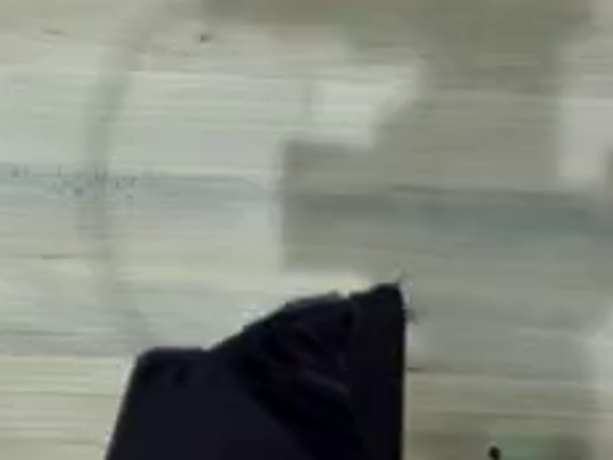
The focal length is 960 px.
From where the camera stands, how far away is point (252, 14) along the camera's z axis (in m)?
0.444

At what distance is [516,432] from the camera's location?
1.535 feet

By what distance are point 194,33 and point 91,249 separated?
0.373 feet

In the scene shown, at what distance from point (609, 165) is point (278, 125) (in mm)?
156

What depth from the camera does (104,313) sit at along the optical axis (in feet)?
1.557

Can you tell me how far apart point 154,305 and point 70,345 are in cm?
4.6

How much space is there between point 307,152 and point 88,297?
0.416 ft

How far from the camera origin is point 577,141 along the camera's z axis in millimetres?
441

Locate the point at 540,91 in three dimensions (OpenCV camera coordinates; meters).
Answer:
(0.109, -0.064, 0.438)

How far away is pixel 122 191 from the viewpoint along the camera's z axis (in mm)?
463

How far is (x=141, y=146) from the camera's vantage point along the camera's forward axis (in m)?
0.459

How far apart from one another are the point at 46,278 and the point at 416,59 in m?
0.204

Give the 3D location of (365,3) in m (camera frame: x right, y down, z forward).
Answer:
(0.028, -0.103, 0.438)

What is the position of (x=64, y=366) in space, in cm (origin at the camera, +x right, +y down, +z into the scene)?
(-11.6, 6.6, 48.1)

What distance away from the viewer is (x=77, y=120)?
459 mm

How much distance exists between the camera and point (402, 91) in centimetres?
44.4

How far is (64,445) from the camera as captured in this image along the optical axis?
488mm

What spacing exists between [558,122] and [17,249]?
0.861 ft
